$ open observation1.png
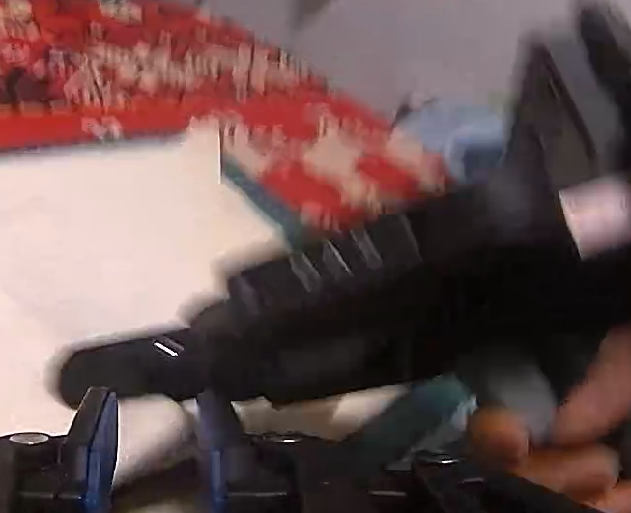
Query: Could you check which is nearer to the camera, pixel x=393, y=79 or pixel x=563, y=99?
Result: pixel x=563, y=99
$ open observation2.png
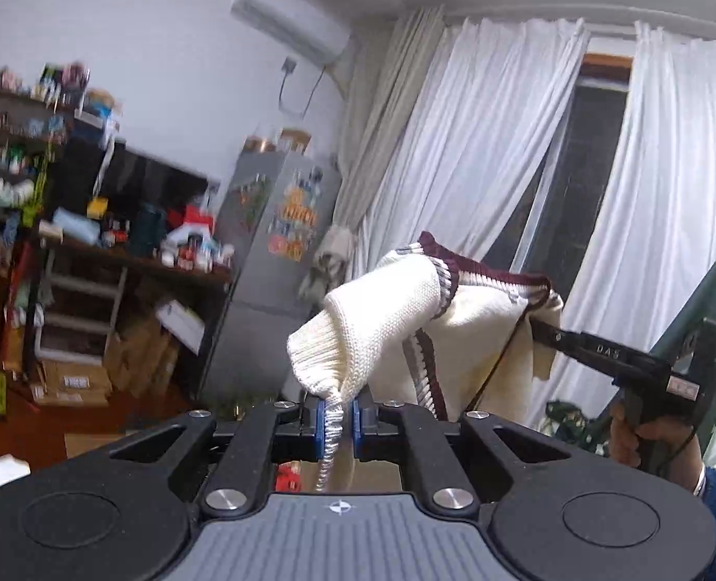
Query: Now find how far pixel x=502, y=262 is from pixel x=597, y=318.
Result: 505 mm
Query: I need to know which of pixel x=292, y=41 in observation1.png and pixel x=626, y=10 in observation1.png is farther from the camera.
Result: pixel x=292, y=41 in observation1.png
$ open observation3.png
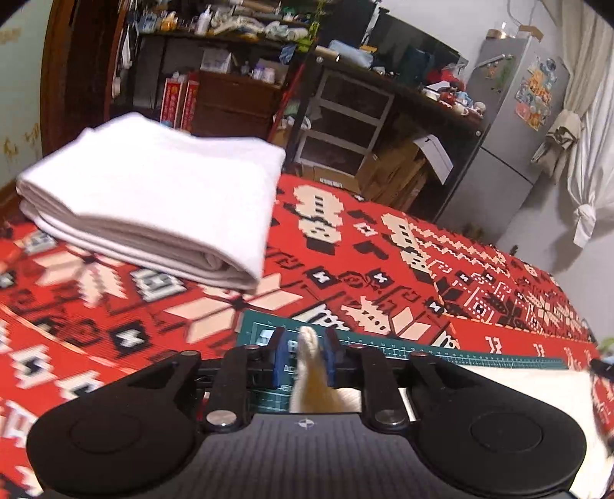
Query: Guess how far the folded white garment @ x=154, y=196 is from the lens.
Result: 201 mm
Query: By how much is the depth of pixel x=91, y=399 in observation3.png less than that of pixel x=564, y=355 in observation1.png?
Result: 142 mm
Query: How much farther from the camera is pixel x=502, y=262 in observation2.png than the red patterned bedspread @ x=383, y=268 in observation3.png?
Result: 1242 mm
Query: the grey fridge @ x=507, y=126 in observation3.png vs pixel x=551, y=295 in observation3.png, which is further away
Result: the grey fridge @ x=507, y=126 in observation3.png
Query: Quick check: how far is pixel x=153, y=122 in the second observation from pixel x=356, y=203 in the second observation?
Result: 1201 mm
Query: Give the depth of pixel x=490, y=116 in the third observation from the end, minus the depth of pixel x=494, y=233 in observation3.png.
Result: -814 mm
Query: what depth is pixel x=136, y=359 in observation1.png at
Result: 196 mm
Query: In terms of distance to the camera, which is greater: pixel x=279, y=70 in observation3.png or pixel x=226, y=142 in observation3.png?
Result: pixel x=279, y=70 in observation3.png
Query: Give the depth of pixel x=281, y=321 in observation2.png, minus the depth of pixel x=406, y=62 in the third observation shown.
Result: 950 mm
